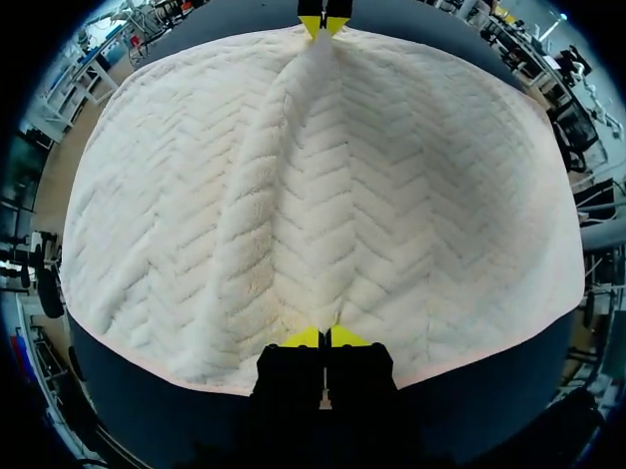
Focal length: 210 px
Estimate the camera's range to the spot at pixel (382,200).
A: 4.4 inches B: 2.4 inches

A

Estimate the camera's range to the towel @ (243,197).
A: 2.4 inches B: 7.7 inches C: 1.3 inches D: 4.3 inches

D

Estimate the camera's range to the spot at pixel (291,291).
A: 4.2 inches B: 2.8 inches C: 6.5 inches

A

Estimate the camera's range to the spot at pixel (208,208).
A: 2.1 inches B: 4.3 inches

B

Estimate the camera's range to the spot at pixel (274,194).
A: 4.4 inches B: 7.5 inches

A

